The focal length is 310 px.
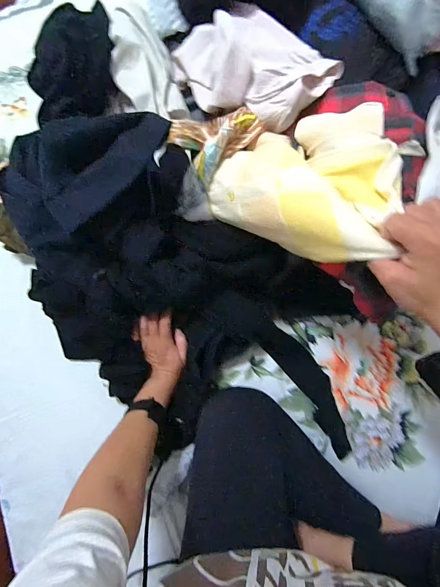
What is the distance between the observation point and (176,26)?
0.538 meters

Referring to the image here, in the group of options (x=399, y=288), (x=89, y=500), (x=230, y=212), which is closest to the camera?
(x=399, y=288)

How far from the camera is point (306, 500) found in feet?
1.575

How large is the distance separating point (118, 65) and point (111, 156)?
0.210 metres

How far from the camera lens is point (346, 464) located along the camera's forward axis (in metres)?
0.506

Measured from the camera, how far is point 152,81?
1.804 feet

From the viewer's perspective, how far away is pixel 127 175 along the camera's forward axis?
1.447 feet

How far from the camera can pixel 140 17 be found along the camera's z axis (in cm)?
57.6

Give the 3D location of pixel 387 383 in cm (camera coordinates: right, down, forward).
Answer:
(29.5, 15.9, 52.4)

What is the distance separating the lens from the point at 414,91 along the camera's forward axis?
510 millimetres

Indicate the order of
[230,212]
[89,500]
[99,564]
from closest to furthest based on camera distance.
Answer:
[99,564] < [89,500] < [230,212]

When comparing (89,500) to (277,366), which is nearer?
(89,500)

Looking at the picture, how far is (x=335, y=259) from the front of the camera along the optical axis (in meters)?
0.339

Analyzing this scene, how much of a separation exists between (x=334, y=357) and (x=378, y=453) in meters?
0.173

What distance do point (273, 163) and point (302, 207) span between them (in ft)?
0.268

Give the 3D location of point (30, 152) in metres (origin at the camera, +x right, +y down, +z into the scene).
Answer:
(-0.279, -0.206, 0.472)

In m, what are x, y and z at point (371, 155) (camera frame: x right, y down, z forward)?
(0.167, -0.151, 0.341)

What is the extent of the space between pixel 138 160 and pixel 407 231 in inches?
13.92

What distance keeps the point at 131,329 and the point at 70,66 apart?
42.1 cm

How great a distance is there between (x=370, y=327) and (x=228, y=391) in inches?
11.12

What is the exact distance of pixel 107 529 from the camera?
0.273 meters

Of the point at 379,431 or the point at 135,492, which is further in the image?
the point at 379,431
